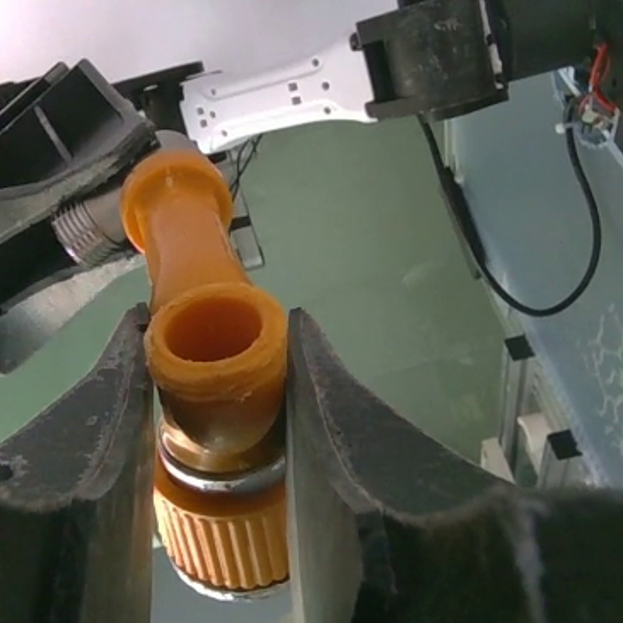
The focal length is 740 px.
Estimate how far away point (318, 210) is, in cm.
124.6
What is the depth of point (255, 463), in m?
0.128
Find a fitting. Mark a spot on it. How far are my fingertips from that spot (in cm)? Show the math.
Where the fingertips would meet: pixel (226, 323), depth ≈ 14.9 cm
Fitting: pixel (215, 340), depth ≈ 13.1 cm
Ahead = object depth − fingertip depth = 13.1 − 14.9 = -1.8 cm
Right of the fingertips ≈ -0.2 cm
Down from the fingertips ≈ 0.1 cm
Straight-line distance = √(ahead² + right² + down²) = √((-1.8)² + (-0.2)² + 0.1²) = 1.8 cm
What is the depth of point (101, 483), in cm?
6.8
